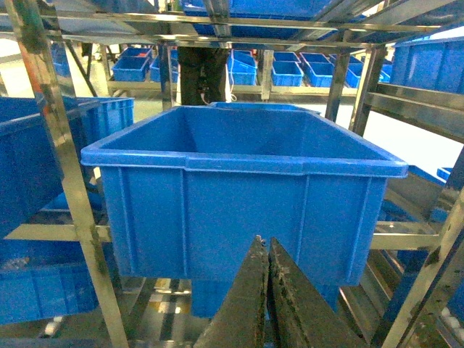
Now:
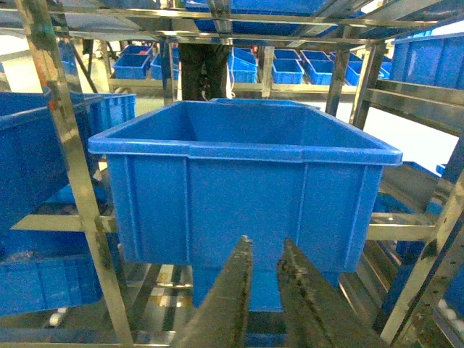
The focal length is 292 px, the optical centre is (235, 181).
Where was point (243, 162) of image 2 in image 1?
[242, 174]
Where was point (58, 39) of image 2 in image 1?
[51, 43]
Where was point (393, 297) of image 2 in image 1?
[396, 306]
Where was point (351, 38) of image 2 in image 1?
[351, 41]
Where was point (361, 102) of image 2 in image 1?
[361, 106]
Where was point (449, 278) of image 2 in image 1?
[453, 286]
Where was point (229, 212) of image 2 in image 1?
[228, 225]
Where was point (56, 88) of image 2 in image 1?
[50, 92]
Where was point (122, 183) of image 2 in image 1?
[116, 196]
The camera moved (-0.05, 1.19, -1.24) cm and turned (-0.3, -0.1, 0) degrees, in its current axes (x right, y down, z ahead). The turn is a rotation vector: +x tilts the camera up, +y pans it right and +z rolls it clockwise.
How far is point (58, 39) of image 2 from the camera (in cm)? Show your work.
Match in image 1: (51, 43)
Lens distortion: small
Corrected for the turn = (51, 43) rotated by (0.3, 0.1, 0) degrees = (51, 41)
Parallax in x = 51 - 58 = -7 px, too small to triangulate
Estimated depth ~ 38.6 cm
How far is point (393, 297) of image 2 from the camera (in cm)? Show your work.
Match in image 1: (396, 306)
Lens distortion: small
Corrected for the turn = (396, 306) rotated by (0.3, 0.1, 0) degrees = (396, 304)
Parallax in y = 304 - 297 = 7 px, too small to triangulate
Estimated depth ~ 67.7 cm
